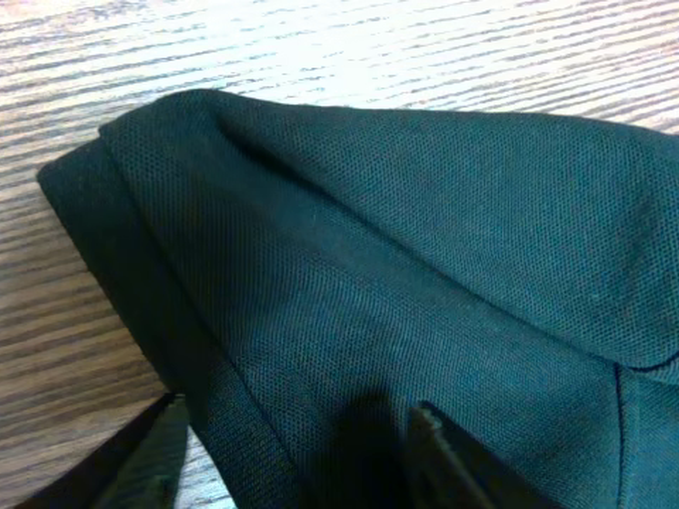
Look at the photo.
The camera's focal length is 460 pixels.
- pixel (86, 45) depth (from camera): 4 in.
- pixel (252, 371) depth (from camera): 4 in.
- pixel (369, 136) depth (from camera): 4 in.
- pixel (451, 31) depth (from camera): 5 in.
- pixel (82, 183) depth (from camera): 4 in.
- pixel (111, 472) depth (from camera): 2 in.
